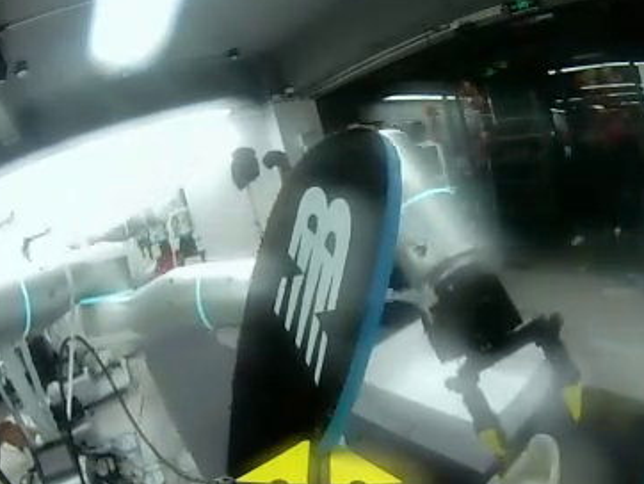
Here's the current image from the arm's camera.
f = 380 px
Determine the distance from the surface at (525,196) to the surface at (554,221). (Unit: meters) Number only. 0.430
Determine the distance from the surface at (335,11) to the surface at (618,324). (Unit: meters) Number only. 4.122
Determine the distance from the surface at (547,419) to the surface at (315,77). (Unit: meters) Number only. 4.859
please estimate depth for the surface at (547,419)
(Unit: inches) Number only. 22.3
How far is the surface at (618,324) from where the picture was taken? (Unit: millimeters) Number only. 1954
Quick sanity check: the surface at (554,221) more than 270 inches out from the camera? no
